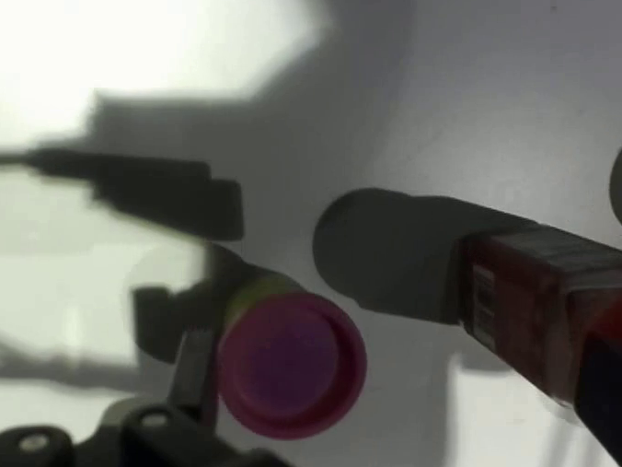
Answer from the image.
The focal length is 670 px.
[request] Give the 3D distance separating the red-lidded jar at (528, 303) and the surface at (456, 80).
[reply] 95 mm
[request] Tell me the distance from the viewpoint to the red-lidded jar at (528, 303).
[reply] 227 mm
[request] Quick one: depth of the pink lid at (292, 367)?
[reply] 226 mm
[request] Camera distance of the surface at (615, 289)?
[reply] 202 mm
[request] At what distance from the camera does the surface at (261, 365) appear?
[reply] 224 mm
